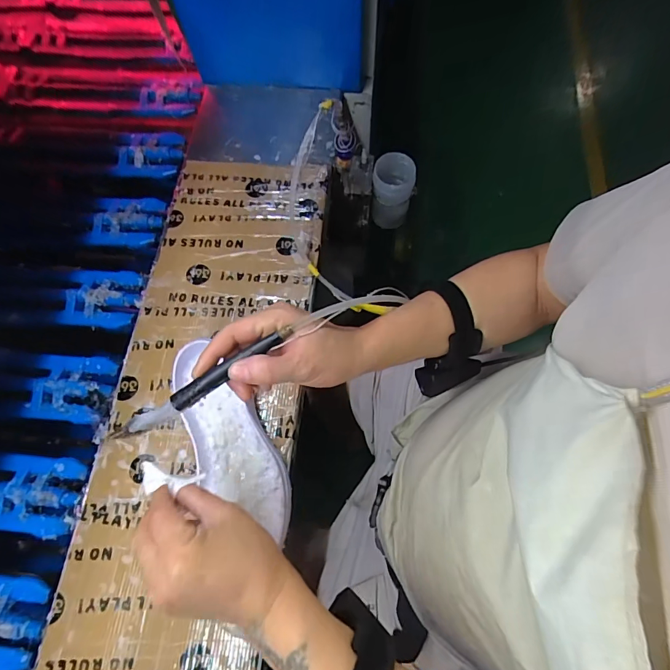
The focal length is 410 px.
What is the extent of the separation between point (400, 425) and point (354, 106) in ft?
1.94

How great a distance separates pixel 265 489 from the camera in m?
0.45

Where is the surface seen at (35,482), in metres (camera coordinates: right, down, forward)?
(-0.389, 0.193, 0.530)

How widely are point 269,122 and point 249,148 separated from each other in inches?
2.44

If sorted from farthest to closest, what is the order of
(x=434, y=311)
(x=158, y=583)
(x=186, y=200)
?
(x=186, y=200) > (x=434, y=311) > (x=158, y=583)

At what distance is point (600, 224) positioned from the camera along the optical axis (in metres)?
0.32

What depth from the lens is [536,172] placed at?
59.80 inches

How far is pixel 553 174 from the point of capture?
1.55 metres

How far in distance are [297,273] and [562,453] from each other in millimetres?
431

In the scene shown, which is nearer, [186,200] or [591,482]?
[591,482]

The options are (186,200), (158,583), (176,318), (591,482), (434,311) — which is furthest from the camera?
(186,200)

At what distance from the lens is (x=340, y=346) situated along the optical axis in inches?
13.32

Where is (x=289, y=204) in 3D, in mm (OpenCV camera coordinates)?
(-68, -199, 637)

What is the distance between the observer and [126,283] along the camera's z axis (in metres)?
0.64

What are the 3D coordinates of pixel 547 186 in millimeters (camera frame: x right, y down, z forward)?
(813, -563, 1561)

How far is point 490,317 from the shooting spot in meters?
0.40

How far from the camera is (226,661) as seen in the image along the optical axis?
0.41 metres

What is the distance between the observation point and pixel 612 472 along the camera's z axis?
19.5 centimetres

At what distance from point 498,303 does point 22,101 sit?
1032 millimetres

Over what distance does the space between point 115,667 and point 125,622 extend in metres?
0.04

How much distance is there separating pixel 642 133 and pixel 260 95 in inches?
57.19

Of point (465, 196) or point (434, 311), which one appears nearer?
point (434, 311)

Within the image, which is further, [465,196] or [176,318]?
[465,196]
